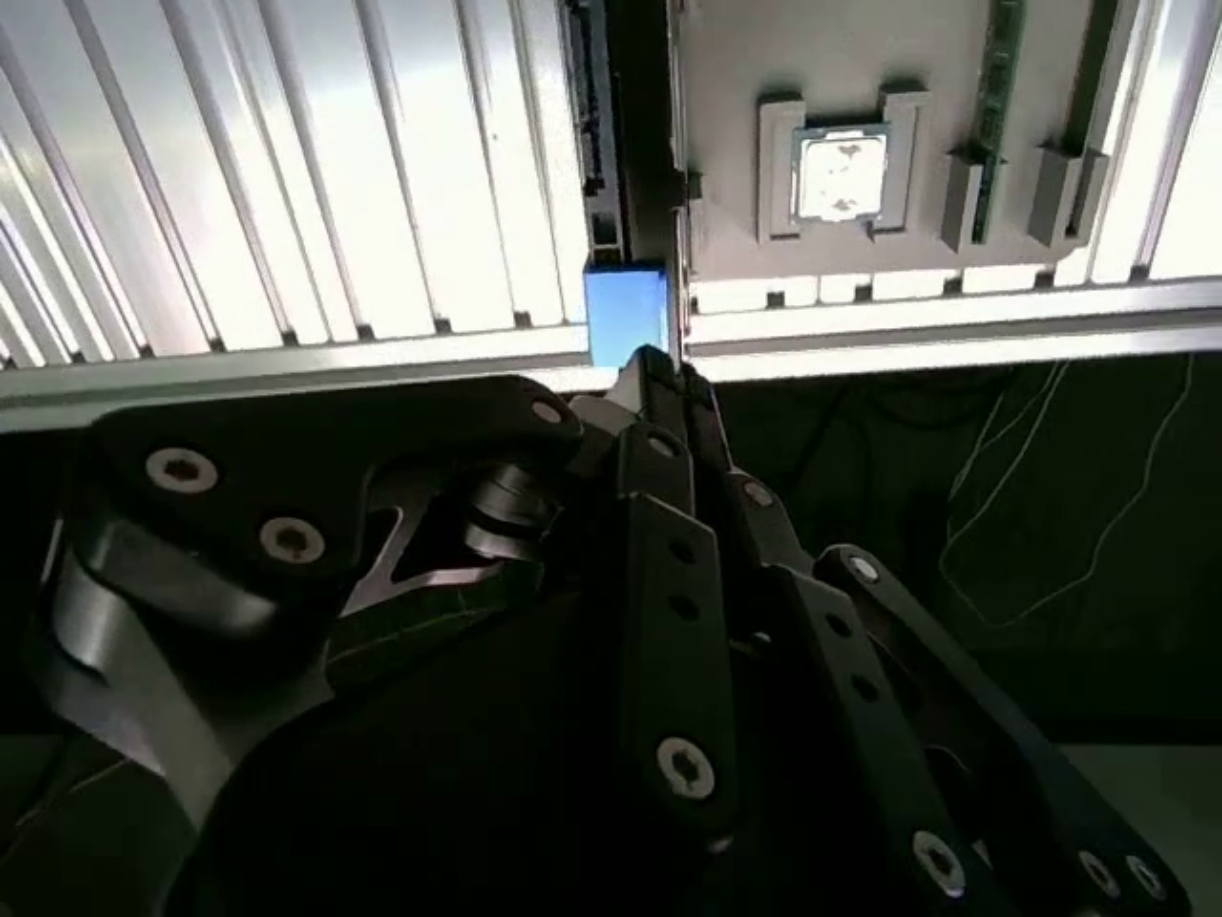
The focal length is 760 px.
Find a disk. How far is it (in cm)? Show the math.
Location: (625, 308)
Opposite edges: (587, 316), (667, 316)
Apparent size = 667 - 587 = 80 px
Real size ≈ 2.0 cm
Distance = focal length · real size / apparent size = 760 · 2.0 / 80 = 19.0 cm
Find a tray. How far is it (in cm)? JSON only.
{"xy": [766, 48], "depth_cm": 28.8}
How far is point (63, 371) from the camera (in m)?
0.393
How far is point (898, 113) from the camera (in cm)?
28.7
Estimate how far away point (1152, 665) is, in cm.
159.7
